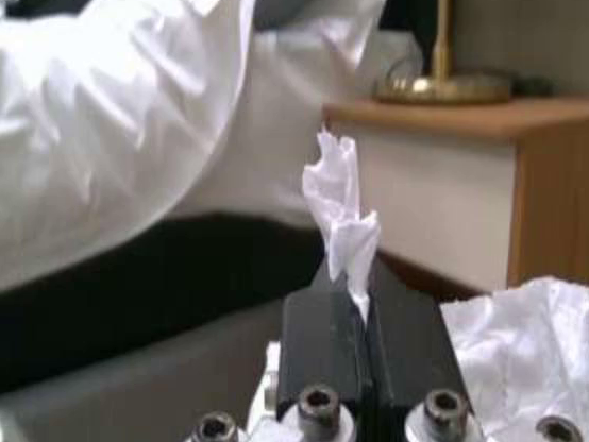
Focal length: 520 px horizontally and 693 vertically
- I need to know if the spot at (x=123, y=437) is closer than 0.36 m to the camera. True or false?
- False.
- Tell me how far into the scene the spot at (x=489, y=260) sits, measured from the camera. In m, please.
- I'd estimate 0.626 m.
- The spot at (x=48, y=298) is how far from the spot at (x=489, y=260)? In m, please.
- Somewhere around 0.555 m.
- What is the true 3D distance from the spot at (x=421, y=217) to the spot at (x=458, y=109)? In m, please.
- Roughly 0.122 m in a straight line.
